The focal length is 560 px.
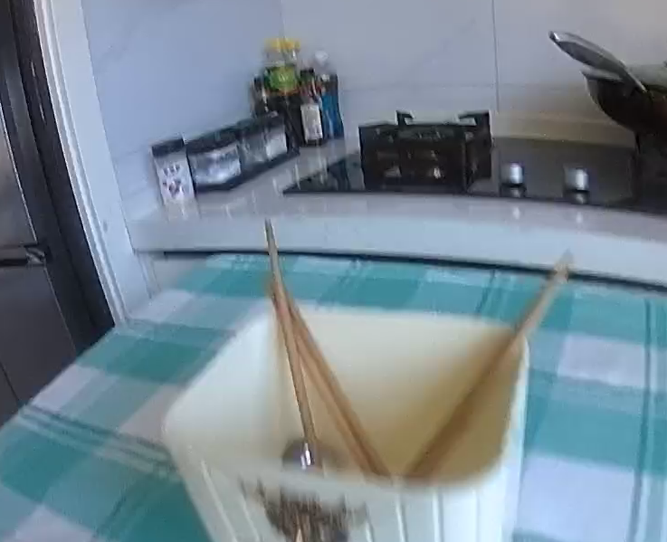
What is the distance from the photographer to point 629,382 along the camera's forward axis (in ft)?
1.36

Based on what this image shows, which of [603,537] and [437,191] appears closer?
[603,537]

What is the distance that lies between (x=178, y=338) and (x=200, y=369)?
8.2 cm

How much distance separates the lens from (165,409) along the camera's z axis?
479mm

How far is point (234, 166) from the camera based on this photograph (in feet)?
3.17

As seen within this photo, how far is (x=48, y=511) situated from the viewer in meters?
0.38

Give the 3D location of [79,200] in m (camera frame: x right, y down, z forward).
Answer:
(-0.398, -0.131, 0.813)

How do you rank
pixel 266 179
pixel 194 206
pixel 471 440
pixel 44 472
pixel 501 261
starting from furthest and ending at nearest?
pixel 266 179 > pixel 194 206 > pixel 501 261 > pixel 44 472 > pixel 471 440

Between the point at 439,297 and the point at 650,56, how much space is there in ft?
2.51

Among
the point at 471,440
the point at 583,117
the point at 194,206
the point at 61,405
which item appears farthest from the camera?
the point at 583,117

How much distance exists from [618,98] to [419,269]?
38.5 centimetres

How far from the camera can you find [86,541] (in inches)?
13.44

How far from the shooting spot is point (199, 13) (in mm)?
986

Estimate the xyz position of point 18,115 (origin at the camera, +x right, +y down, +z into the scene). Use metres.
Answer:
(-0.513, -0.287, 0.789)

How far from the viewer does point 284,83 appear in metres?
1.14

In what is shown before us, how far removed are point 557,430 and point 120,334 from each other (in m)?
0.51

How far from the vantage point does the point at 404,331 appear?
0.31 m

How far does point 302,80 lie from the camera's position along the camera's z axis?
1.16m

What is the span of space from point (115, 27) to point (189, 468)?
2.691 ft

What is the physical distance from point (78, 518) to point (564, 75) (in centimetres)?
109.6

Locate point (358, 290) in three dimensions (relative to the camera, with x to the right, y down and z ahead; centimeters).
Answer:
(2.9, 2.2, 63.2)

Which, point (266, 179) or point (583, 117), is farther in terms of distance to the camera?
point (583, 117)
